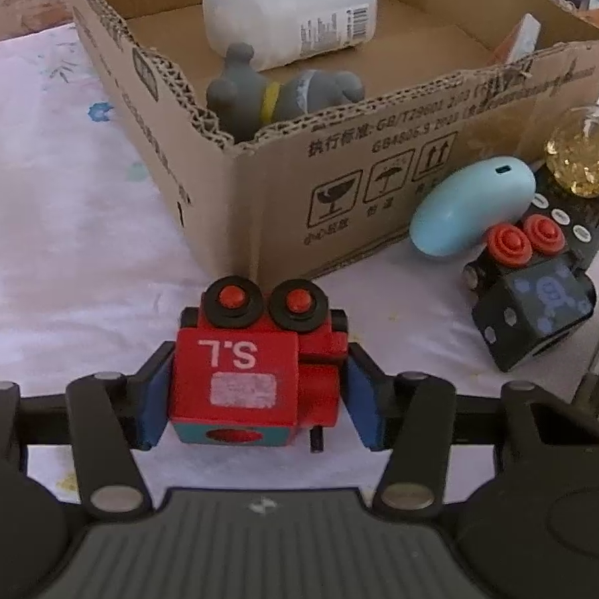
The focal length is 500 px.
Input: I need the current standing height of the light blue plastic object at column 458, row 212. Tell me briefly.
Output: I'd say 0.048 m.
